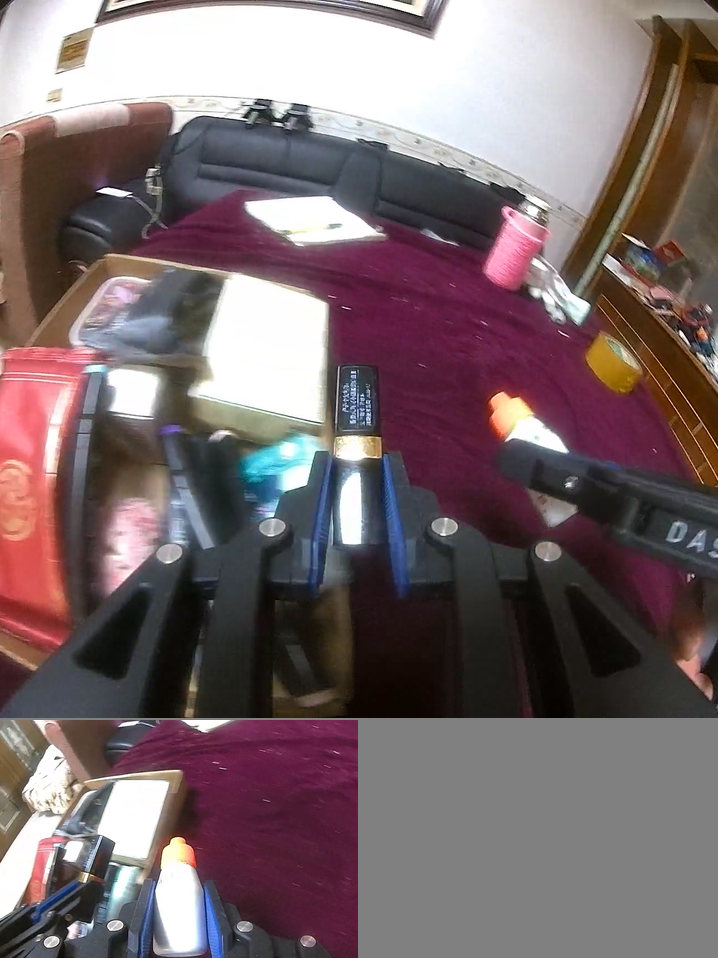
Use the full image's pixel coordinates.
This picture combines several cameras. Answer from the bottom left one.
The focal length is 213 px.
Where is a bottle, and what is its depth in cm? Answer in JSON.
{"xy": [179, 892], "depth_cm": 10.1}
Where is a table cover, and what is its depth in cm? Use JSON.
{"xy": [311, 813], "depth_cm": 22.2}
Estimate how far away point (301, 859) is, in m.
0.20
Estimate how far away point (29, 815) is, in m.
2.57
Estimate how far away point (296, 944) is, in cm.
6.6
